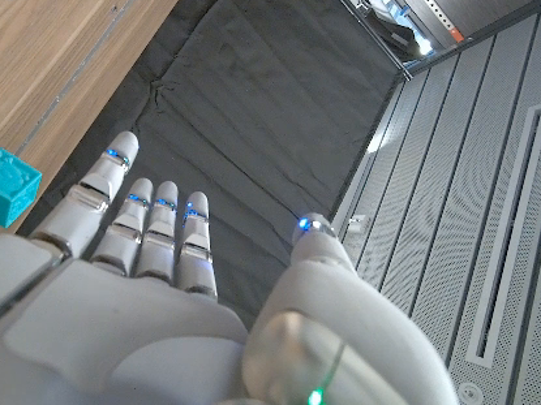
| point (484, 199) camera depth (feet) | 5.5 |
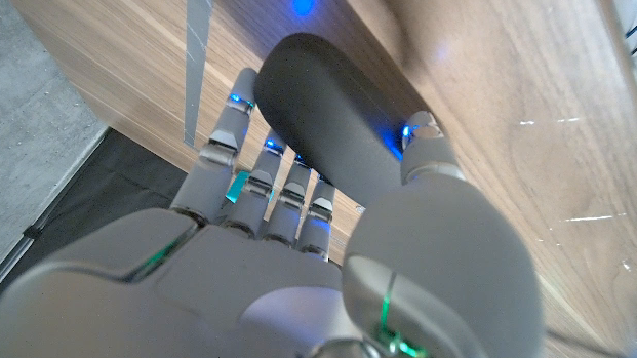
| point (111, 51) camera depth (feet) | 0.9 |
